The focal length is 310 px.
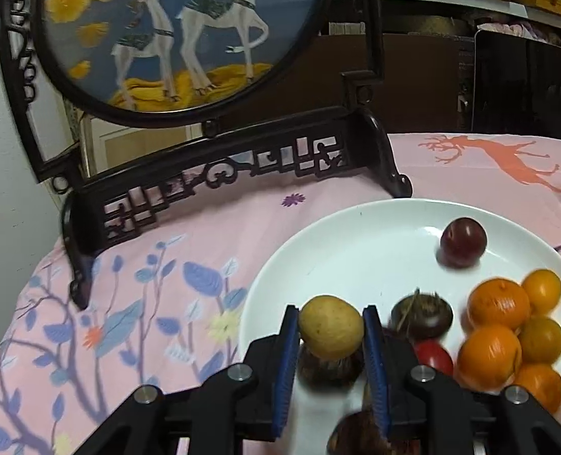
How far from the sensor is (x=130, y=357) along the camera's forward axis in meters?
0.22

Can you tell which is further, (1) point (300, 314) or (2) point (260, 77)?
(2) point (260, 77)

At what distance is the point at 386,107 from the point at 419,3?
0.42 meters

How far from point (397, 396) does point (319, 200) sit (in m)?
0.29

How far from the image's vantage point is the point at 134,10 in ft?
0.70

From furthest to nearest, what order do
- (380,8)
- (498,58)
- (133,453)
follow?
1. (498,58)
2. (380,8)
3. (133,453)

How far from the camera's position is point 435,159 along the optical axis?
395mm

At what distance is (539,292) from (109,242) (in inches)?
16.68

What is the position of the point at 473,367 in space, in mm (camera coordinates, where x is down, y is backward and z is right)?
(78, -135, 103)

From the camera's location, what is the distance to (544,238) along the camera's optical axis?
0.24 meters

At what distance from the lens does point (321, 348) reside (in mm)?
107

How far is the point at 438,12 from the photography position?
31.57 inches

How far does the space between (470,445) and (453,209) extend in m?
0.25

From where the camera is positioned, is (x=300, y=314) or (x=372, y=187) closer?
(x=300, y=314)

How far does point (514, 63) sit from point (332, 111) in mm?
851

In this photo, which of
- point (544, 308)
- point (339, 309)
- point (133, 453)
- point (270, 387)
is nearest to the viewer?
point (133, 453)

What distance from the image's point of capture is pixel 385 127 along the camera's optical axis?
0.98m

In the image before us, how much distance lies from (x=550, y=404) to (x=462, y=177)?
0.31 meters

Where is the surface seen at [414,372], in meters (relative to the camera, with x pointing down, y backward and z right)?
(0.039, -0.072, 0.035)

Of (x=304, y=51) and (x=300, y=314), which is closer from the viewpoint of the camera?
(x=300, y=314)

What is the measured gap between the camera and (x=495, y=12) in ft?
2.34

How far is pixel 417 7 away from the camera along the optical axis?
0.81 m

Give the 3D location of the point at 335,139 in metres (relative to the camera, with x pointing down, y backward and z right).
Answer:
(-0.105, -0.359, 0.064)
